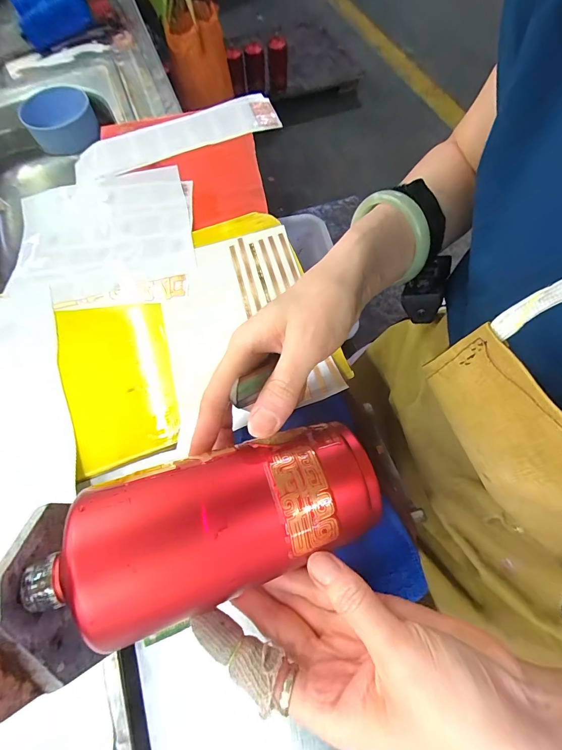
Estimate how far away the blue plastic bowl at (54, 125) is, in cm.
56.9
